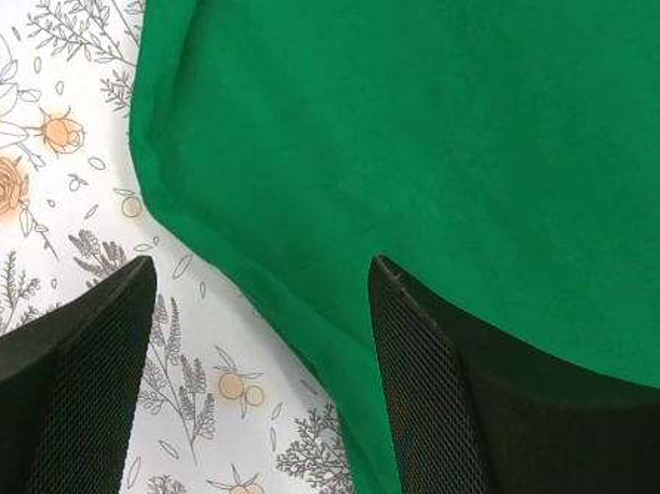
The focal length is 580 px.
[request] Is there more horizontal room between the t-shirt located at [447, 55] and the left edge of the photo than between it and the right edge?
[reply] Yes
[request] Would cropping away the left half of the photo leave the part of the t-shirt located at [447, 55] in it?
[reply] Yes
